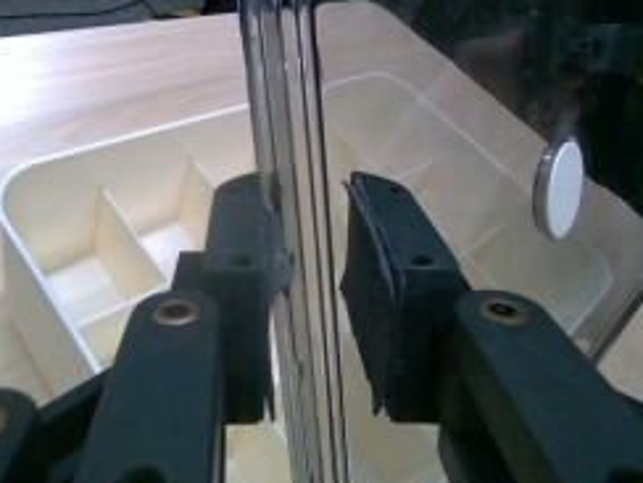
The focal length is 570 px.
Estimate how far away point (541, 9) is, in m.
0.238
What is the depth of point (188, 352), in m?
0.064
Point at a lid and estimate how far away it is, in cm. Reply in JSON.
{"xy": [473, 67], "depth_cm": 21.2}
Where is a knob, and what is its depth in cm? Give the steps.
Position in the image: (559, 188)
Opposite edges: (550, 236), (567, 134)
Apparent size = √((567 - 550)² + (236 - 134)²) = 103 px
True size ≈ 5.0 cm
Distance from the camera = focal length × true size / apparent size = 570 × 5.0 / 103 = 27.7 cm
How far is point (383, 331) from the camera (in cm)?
8.1
